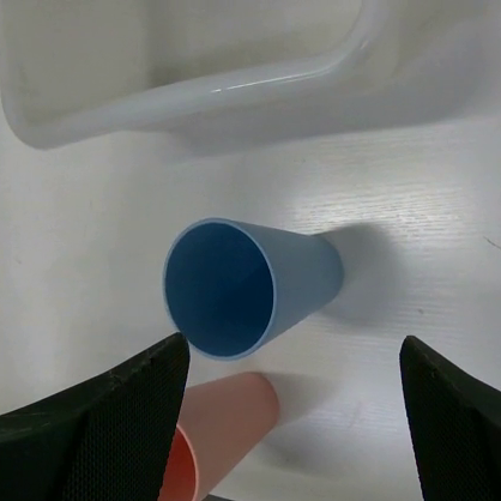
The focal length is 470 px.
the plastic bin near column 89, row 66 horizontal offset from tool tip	Left: 7 in.
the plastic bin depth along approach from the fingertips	13 in.
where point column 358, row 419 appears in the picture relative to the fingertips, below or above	Below.
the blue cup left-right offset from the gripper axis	Left: 2 in.
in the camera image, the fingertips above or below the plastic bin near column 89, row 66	Below.
